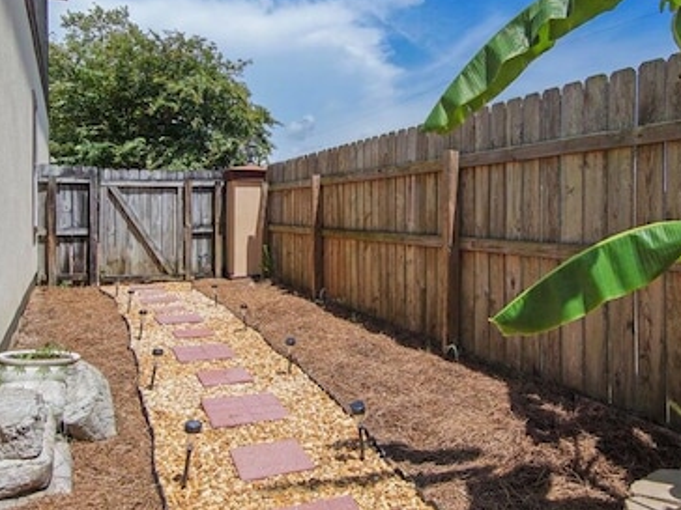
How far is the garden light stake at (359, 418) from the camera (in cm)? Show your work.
Edge pixels: (361, 399), (361, 460)
Actual span ≈ 38.6 cm
Apparent span = 460 - 399 = 61 px
Focal length ≈ 620 px
Distance = focal length × actual span / apparent span = 620 × 38.6 / 61 = 392.3 cm
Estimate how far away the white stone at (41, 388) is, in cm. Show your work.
Edge pixels: (2, 384), (61, 421)
Actual span ≈ 41.0 cm
Apparent span = √((61 - 2)² + (421 - 384)²) = 70 px
Distance = focal length × actual span / apparent span = 620 × 41.0 / 70 = 363.1 cm
